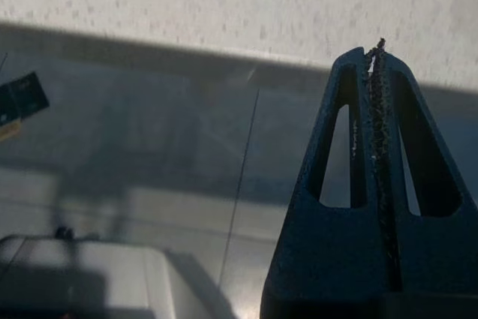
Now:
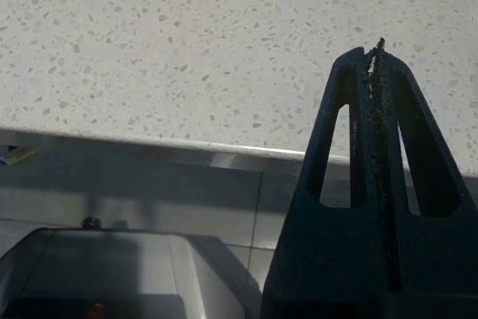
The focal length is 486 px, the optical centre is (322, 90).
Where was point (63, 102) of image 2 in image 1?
[91, 7]
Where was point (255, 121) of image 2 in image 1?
[262, 32]
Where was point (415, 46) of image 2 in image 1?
out of view
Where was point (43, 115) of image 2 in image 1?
[73, 18]
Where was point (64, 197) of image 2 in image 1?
[45, 178]
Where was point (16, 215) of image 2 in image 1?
out of view
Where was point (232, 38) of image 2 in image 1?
out of view
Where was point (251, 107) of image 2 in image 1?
[259, 21]
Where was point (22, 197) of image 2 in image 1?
[1, 177]
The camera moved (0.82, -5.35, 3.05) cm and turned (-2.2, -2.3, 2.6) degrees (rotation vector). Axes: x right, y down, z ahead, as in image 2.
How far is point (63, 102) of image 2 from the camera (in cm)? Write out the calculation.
Same point in image 1: (91, 7)
Lens distortion: small
Corrected for the turn = (91, 7) rotated by (2.2, 2.3, -2.6) degrees = (109, -1)
Disparity in y = -1 − 102 = -103 px
Pixels from centre = -1 − 90 = -91 px
Depth = (focal length × move down − pixels from centre × move ahead) ÷ disparity = (486 × (-5.35) − (-91) × 3.05) ÷ (-103) = (-2600.1 − (-277.55)) ÷ (-103) = -2322.55 ÷ (-103) = 22.5 cm
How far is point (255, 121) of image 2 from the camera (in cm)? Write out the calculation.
Same point in image 1: (262, 32)
Lens distortion: small
Corrected for the turn = (262, 32) rotated by (2.2, 2.3, -2.6) degrees = (278, 16)
Disparity in y = 16 − 121 = -105 px
Pixels from centre = 16 − 90 = -74 px
Depth = (focal length × move down − pixels from centre × move ahead) ÷ disparity = (486 × (-5.35) − (-74) × 3.05) ÷ (-105) = (-2600.1 − (-225.7)) ÷ (-105) = -2374.4 ÷ (-105) = 22.6 cm
